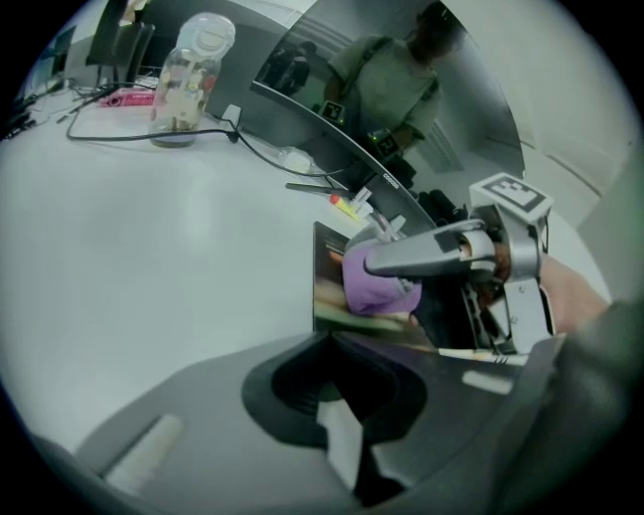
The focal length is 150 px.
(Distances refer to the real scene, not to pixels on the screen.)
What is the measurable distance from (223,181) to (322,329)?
19.8 centimetres

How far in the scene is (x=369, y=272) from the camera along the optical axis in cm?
13.0

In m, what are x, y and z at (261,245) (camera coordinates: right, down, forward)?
(-0.060, -0.011, 0.134)

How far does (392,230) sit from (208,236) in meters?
0.494

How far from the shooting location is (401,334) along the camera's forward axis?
0.557ft

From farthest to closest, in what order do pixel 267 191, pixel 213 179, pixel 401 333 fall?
pixel 267 191 → pixel 401 333 → pixel 213 179

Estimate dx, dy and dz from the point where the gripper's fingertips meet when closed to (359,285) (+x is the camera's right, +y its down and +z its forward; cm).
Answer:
(2.3, -2.8, 2.6)

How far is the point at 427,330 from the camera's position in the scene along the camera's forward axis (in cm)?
12.6

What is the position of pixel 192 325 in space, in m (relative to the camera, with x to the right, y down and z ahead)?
(-0.078, 0.040, 0.068)

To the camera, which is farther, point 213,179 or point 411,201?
point 411,201

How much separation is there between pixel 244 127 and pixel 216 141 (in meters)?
0.134

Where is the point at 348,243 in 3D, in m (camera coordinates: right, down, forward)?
(0.027, -0.016, 0.175)

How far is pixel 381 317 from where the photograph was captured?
167 millimetres

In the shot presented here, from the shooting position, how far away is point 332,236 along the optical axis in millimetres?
215

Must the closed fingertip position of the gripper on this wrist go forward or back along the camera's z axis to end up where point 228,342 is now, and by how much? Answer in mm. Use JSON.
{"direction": "back", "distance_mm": 35}

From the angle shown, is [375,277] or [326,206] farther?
[326,206]

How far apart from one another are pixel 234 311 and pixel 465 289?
198 mm

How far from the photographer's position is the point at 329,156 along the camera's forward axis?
11.72 inches

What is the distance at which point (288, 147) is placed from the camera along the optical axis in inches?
10.86

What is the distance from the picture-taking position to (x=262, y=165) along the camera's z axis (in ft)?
0.774

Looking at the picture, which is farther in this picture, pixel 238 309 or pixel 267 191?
pixel 267 191

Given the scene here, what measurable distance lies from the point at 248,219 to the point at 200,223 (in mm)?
46

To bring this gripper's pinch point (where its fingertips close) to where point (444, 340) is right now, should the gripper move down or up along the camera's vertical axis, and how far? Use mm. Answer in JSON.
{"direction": "down", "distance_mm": 26}

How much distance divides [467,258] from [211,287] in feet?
0.587

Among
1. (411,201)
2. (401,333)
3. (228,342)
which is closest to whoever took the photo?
(228,342)

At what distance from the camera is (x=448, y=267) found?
0.302 ft

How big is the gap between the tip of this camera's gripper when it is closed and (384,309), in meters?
0.051
